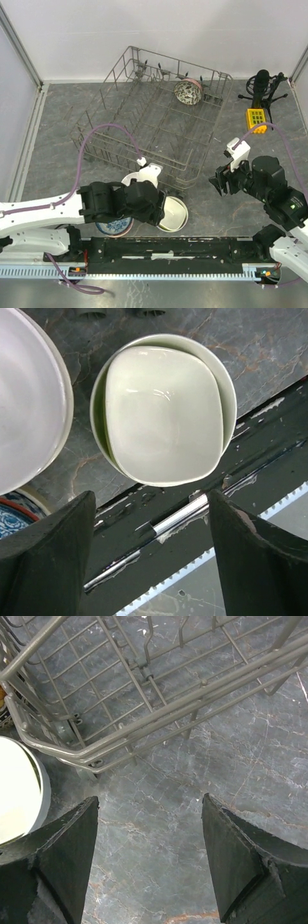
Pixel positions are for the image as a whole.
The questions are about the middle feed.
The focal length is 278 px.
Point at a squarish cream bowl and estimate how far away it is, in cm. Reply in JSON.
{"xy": [164, 414], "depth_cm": 22.8}
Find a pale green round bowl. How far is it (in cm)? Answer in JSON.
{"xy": [97, 417], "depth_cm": 19.8}
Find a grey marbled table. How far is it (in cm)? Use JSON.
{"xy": [276, 346], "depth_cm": 29.6}
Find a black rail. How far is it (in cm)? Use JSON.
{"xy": [276, 436], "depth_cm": 32.0}
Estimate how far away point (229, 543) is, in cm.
10.8
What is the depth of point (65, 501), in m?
0.275
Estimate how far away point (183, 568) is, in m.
0.326
